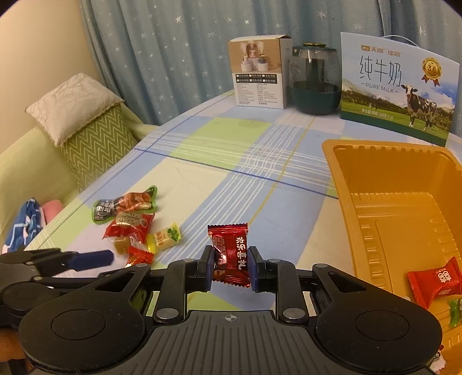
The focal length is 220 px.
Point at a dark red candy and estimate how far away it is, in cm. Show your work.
Position in the image: (229, 254)
Endpoints: (227, 224), (230, 284)
Size in the image = sqrt((230 - 227)^2 + (284 - 224)^2) = 60 px
Real size ≈ 4.3 cm
Distance = focal length * real size / size in the image = 220 * 4.3 / 60 = 15.8 cm
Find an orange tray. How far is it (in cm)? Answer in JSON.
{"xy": [375, 179], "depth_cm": 23.1}
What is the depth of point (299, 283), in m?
0.07
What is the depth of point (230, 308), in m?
0.18
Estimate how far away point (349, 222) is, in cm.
15.0
